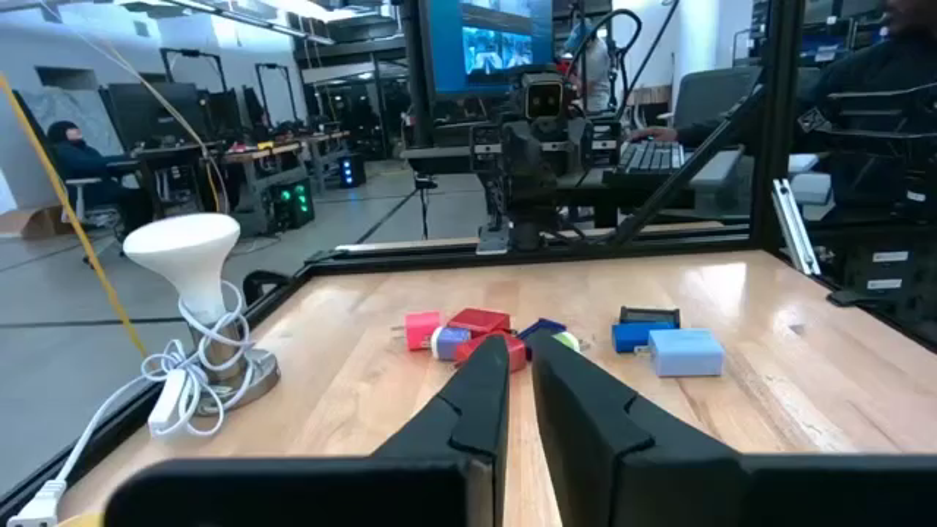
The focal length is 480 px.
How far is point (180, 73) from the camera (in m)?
4.791
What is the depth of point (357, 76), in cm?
513.7
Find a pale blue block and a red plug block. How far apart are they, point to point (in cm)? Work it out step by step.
Pale blue block: pixel (688, 352), depth ≈ 41.6 cm
Red plug block: pixel (479, 321), depth ≈ 49.4 cm
Offset in the image plane ≈ 18.4 cm
Depth offset = 49.4 − 41.6 = 7.8 cm
Straight-line distance = √(offset in the image plane² + depth offset²) = √(18.4² + 7.8²) = 20.0 cm
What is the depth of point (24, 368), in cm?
242.0
